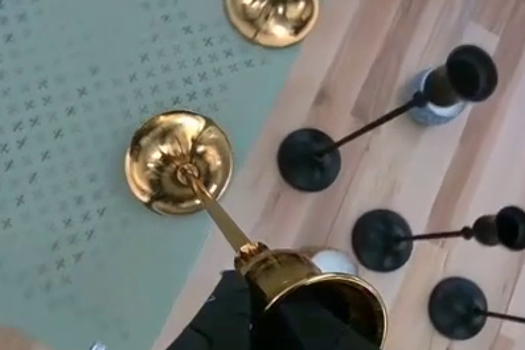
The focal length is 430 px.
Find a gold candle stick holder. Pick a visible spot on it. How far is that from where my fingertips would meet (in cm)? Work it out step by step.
Where the fingertips would meet: pixel (257, 291), depth ~ 10.9 cm
Gold candle stick holder: pixel (271, 4), depth ~ 28.6 cm
Ahead = object depth - fingertip depth = 28.6 - 10.9 = 17.7 cm
Right of the fingertips ~ 2.7 cm
Down from the fingertips ~ -16.3 cm
Distance = sqrt(ahead**2 + right**2 + down**2) = sqrt(17.7**2 + 2.7**2 + (-16.3)**2) = 24.2 cm
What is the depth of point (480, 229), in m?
0.313
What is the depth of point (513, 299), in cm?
48.2
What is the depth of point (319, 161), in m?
0.444
